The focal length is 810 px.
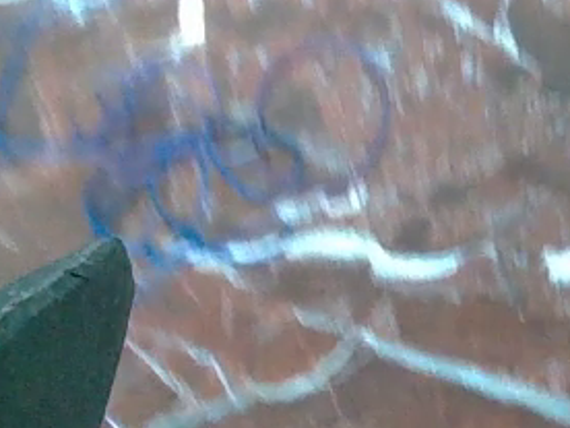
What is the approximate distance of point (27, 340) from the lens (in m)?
0.114

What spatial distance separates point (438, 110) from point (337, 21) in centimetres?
6.5

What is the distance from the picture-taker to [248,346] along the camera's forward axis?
30.1cm

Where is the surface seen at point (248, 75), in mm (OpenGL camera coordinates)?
(-15, 60, -352)

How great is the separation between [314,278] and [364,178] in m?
0.045

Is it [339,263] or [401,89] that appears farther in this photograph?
[401,89]

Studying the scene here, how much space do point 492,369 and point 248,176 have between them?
122 mm

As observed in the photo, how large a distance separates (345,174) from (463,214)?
0.050m

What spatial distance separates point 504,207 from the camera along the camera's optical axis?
30.6 cm

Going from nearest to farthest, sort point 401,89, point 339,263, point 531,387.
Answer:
point 531,387 < point 339,263 < point 401,89

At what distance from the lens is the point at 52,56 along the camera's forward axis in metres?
0.374

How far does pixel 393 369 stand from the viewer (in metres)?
0.288

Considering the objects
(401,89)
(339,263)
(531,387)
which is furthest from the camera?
(401,89)

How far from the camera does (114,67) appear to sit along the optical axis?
1.202ft

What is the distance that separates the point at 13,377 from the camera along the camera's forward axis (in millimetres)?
111

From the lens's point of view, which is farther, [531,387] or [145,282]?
[145,282]

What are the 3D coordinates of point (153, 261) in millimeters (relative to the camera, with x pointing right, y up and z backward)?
(-50, -18, -322)

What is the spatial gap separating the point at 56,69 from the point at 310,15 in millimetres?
116

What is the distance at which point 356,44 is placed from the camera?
350 mm

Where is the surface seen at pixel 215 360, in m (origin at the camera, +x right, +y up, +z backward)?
(-0.024, -0.052, -0.301)

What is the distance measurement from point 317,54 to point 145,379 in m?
0.151

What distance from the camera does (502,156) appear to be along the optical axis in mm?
316
